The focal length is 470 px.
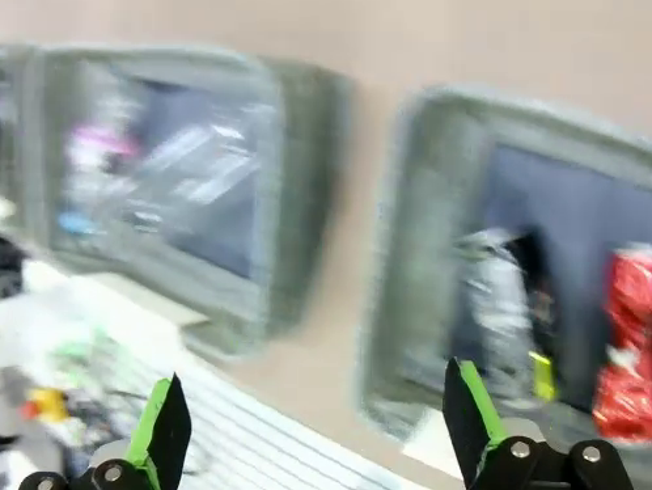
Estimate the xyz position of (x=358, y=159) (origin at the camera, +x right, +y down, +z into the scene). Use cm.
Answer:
(2.5, -6.7, 37.0)

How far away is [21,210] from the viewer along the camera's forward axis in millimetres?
488

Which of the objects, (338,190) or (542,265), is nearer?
(542,265)

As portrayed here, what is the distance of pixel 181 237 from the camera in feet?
1.494

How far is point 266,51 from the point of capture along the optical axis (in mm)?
389

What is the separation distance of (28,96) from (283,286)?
1.191 ft

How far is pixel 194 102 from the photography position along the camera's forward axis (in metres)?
0.425

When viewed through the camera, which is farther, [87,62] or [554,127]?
[87,62]

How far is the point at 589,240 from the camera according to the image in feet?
0.964

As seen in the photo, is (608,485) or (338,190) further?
(338,190)

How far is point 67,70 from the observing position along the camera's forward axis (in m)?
0.405

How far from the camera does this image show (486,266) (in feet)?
0.966

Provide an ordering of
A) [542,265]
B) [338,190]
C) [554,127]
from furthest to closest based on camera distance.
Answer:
[338,190] → [542,265] → [554,127]

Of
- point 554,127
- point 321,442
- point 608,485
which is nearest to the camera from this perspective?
point 608,485

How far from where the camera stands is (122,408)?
29.74 inches

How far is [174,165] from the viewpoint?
0.446 meters

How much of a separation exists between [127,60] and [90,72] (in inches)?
2.27

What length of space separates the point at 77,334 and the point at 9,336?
0.124 m

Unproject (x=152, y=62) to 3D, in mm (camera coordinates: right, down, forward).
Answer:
(-154, -167, 391)

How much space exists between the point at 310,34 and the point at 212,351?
26.7 centimetres

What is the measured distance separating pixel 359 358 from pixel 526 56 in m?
0.237

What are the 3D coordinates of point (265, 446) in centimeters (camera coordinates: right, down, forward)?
(-8.5, 28.7, 64.0)

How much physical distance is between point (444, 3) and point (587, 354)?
274 millimetres
